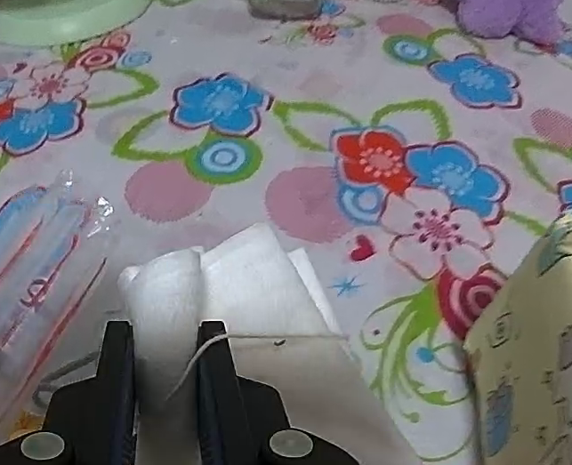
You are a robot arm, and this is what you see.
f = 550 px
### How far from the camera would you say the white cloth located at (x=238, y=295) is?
Its depth is about 0.135 m.

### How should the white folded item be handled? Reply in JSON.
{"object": "white folded item", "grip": "gentle", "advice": "Hold it lightly between the jaws and move slowly so it does not tear or unfold, and watch for the loose string."}

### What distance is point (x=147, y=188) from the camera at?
0.324 m.

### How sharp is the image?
The image is somewhat soft and grainy, with little fine detail.

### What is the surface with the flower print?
A floral tablecloth

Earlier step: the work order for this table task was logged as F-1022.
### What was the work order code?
F-1022

